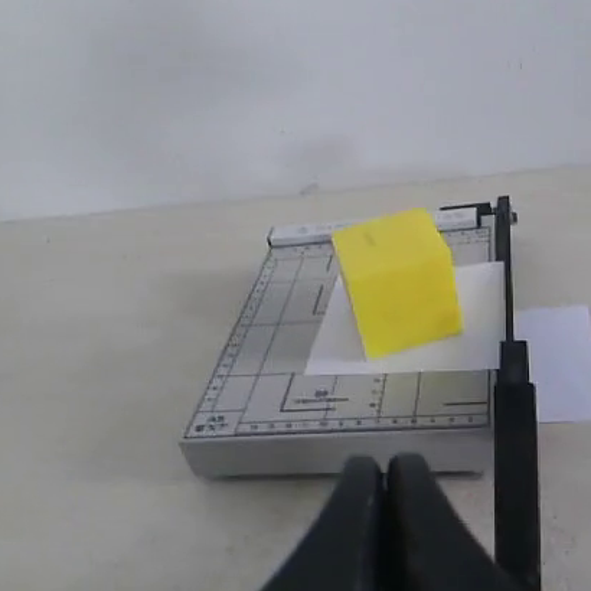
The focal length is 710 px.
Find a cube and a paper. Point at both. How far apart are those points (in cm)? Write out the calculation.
Cube: at (394, 258), depth ≈ 39.4 cm
Paper: at (567, 371), depth ≈ 43.3 cm
Gap in the image plane ≈ 12.4 cm
Depth gap = 43.3 - 39.4 = 3.9 cm
Distance = √(gap in the image plane² + depth gap²) = √(12.4² + 3.9²) = 13.0 cm
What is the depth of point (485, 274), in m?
0.466
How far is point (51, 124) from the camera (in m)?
0.680
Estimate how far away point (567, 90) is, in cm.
59.5
